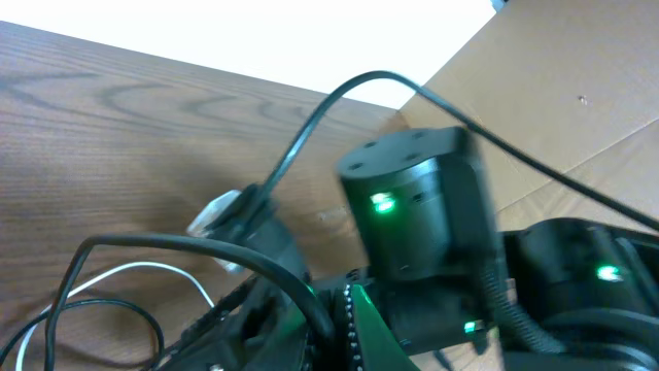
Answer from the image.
Q1. The point at [593, 211] is it farther from camera than the point at [188, 209]?
[A] Yes
[B] No
A1. A

Q2. Give the depth of the point at [81, 239] relative to the camera.
[A] 27.5 in
[B] 18.1 in
[C] 12.0 in
A2. C

Q3. Depth ordering question: the point at [539, 229] in front of the point at [318, 27] relative to the camera?
[A] No
[B] Yes
A3. B

Q4. Estimate the true distance between the point at [539, 229] and the point at [318, 27].
[A] 21.2 in
[B] 13.0 in
A4. A

